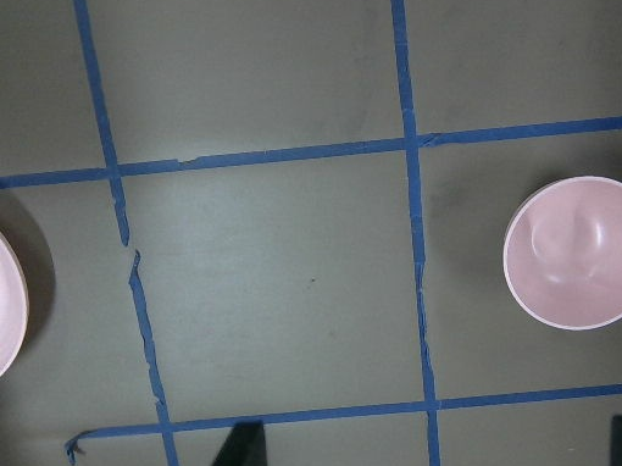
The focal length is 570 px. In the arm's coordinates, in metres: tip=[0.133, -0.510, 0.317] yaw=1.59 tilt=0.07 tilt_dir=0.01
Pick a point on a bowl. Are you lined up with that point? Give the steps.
Bowl: pixel (583, 243)
Spot straight below the gripper: (407, 227)
Gap right in the image ≈ 0.147 m
Gap up in the image ≈ -0.017 m
Image right, in the arm's axes = (cos(yaw), sin(yaw)) = (cos(1.59), sin(1.59)) = (-0.019, 1.000)
Image up, in the arm's axes = (-sin(yaw), cos(yaw)) = (-1.000, -0.019)
Move = gap right × image right + gap up × image up = 0.147 × (-0.019, 1.000) + (-0.017) × (-1.000, -0.019) = (0.014, 0.147) m
Goal = tip + move = (0.133, -0.510) + (0.014, 0.147) = (0.147, -0.363) m
Length of the move = √(0.014² + 0.147²) = 0.148 m
Lined up (within 0.02 m)? 0.148 ≥ 0.02, so no
